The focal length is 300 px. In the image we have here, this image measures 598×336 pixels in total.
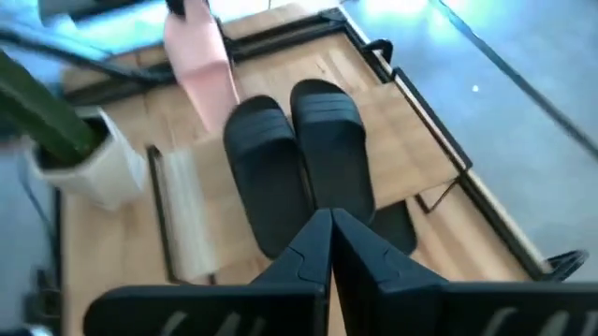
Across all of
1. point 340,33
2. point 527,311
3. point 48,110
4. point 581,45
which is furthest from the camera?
point 581,45

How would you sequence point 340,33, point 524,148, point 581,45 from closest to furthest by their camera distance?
1. point 340,33
2. point 524,148
3. point 581,45

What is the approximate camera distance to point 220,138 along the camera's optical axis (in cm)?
47.5

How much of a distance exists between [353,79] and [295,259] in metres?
0.702

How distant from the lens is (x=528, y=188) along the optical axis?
150.8 centimetres

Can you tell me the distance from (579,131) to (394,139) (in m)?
1.871

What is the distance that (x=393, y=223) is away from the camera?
0.517m

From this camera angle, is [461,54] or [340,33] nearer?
[340,33]

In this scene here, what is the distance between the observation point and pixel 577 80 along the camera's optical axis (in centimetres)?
182.7

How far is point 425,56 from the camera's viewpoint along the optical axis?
199.6 cm

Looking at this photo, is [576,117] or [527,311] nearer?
[527,311]

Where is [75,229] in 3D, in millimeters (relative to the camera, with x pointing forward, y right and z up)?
(567, -417, -115)

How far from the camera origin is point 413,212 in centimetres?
55.2

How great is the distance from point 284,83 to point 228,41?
19.2 centimetres

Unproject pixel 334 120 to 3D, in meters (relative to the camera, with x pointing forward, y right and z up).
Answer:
(0.405, 0.048, 0.064)

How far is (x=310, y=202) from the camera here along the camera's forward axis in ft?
1.285

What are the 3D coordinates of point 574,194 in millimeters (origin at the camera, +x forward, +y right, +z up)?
(1482, 1383, -132)

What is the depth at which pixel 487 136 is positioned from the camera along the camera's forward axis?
1.670 metres

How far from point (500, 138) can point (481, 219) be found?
1397 mm

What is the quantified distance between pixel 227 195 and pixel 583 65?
8.185 ft

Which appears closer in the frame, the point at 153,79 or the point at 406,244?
the point at 406,244

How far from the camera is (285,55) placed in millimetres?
766

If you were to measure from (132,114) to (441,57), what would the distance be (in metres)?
1.944
